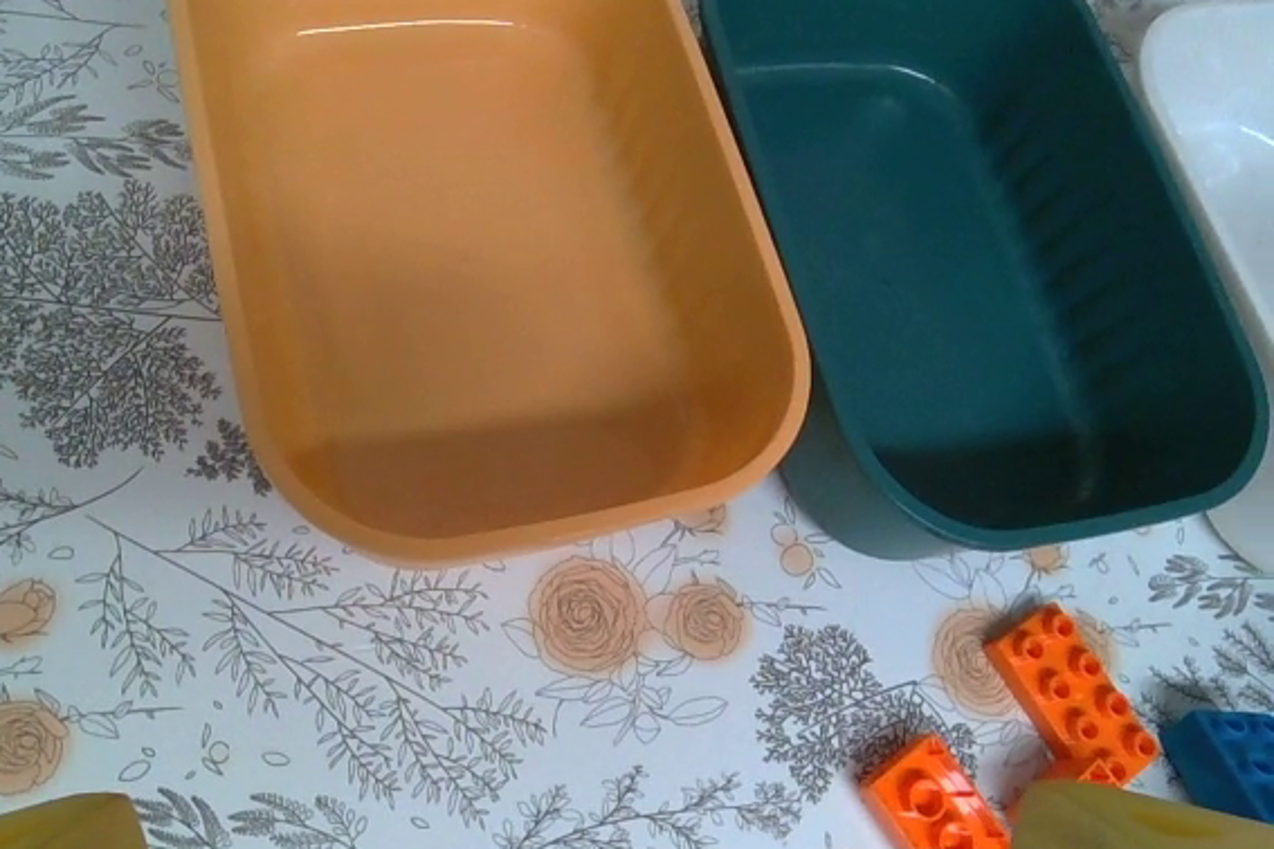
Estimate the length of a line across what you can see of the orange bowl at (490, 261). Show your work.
Physical size ≈ 16.4 cm
Edge pixels: (217, 284), (751, 184)
Apparent size = √((751 - 217)² + (284 - 184)²) = 543 px
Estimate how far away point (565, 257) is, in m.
0.331
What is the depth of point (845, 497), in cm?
27.8
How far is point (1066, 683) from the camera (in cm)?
30.5
